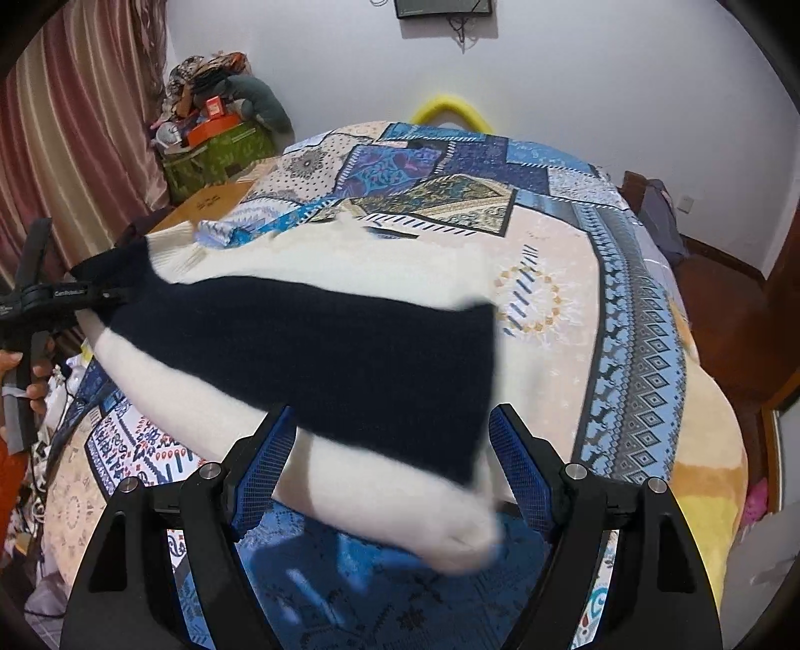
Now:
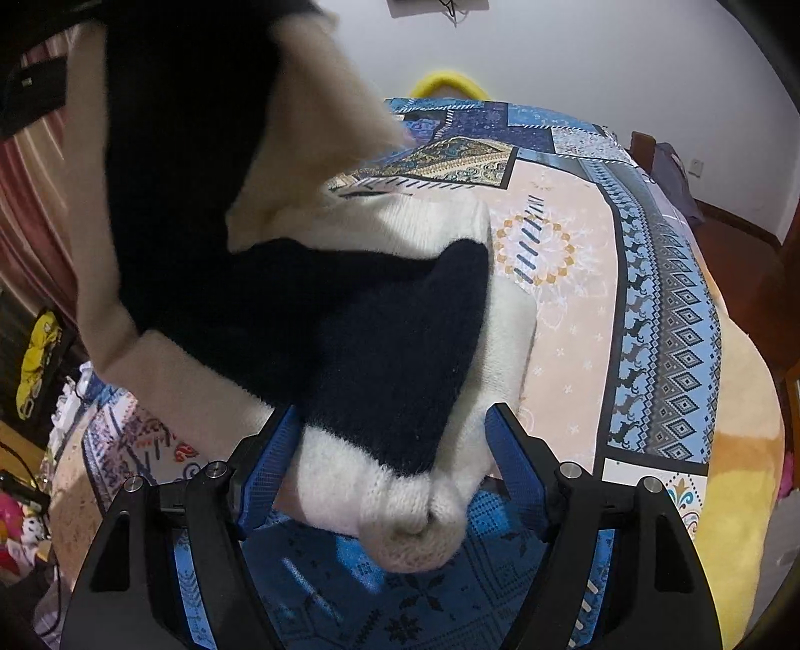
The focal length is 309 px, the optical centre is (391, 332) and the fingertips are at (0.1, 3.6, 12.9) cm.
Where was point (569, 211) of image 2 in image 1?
[560, 264]
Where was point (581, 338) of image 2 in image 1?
[560, 380]
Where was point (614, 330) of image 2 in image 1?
[590, 374]
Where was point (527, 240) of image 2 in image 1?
[520, 290]
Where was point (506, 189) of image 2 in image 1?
[504, 237]
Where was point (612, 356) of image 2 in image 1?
[587, 396]
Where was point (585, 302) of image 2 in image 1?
[567, 349]
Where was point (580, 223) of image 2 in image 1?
[569, 276]
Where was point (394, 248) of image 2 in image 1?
[408, 296]
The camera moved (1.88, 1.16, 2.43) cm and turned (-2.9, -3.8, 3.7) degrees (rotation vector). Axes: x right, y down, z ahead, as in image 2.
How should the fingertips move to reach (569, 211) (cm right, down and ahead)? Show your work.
Match in image 1: (560, 264)
Lens distortion: too large to triangulate
Depth by eye ≈ 19.0 cm
Right of the camera ≈ 13.3 cm
Down from the camera ≈ -9.1 cm
From the fingertips = (right, down, depth) - fingertips = (13.3, -9.1, 19.0) - (0.1, 3.6, 12.9) = (13.2, -12.7, 6.1) cm
Would closing now pinch that exact spot? no
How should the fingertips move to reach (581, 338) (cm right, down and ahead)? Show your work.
Match in image 1: (560, 380)
Lens distortion: too large to triangulate
Depth by eye ≈ 15.3 cm
Right of the camera ≈ 10.9 cm
Down from the camera ≈ 0.3 cm
From the fingertips = (right, down, depth) - fingertips = (10.9, 0.3, 15.3) - (0.1, 3.6, 12.9) = (10.8, -3.3, 2.4) cm
Would closing now pinch that exact spot? no
